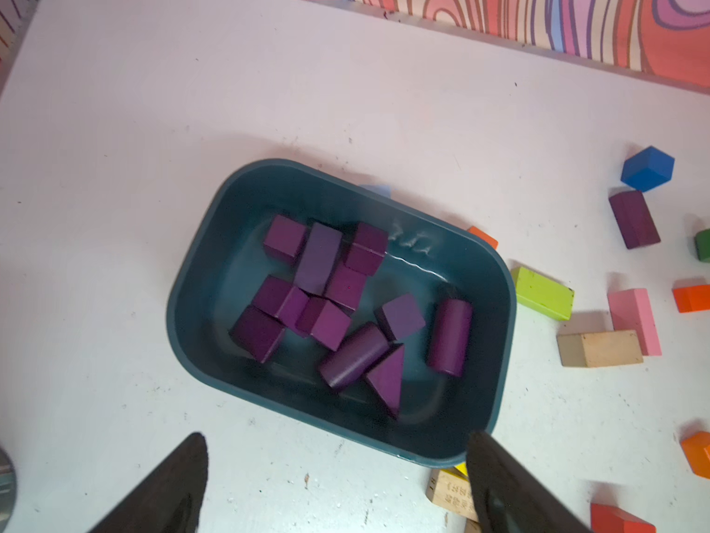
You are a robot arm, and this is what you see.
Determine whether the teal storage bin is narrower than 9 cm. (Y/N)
N
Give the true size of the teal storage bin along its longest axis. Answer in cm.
~24.1 cm
